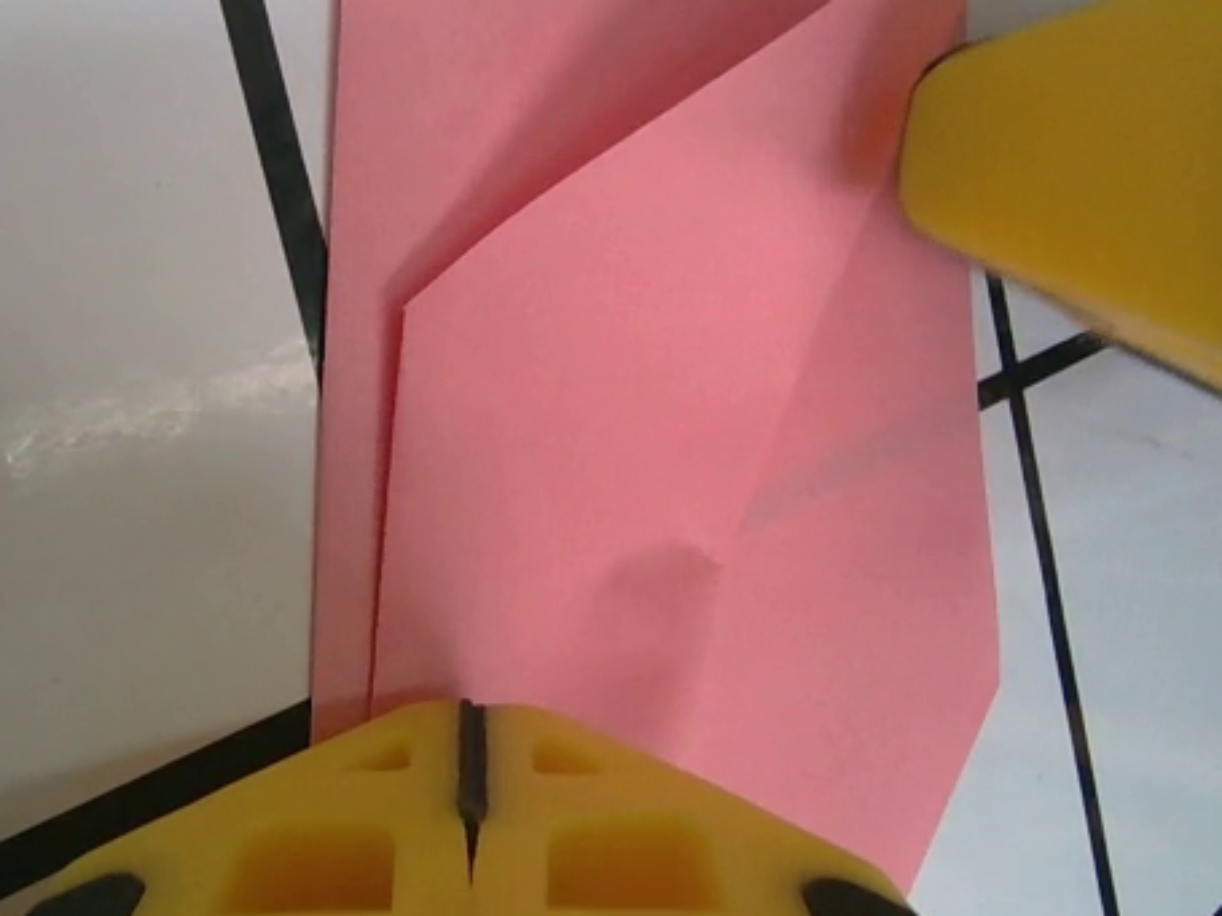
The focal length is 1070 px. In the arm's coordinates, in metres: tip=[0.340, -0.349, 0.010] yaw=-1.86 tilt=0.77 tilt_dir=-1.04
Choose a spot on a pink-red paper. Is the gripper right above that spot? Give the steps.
Pink-red paper: at (651, 439)
Where the gripper would land: (444, 746)
Error right in the image ≈ 0.025 m
Error up in the image ≈ 0.028 m
Image right, in the arm's axes = (cos(yaw), sin(yaw)) = (cos(-1.86), sin(-1.86)) = (-0.285, -0.958)
Image up, in the arm's axes = (-sin(yaw), cos(yaw)) = (0.958, -0.285)
Move = error right * image right + error up * image up = 0.025 * (-0.285, -0.958) + 0.028 * (0.958, -0.285) = (0.020, -0.032) m
Target = tip + move = (0.340, -0.349) + (0.020, -0.032) = (0.360, -0.381) m
Length of the move = sqrt(0.020^2 + (-0.032)^2) = 0.038 m
Lined up (within 0.02 m)? 0.038 >= 0.02, so no
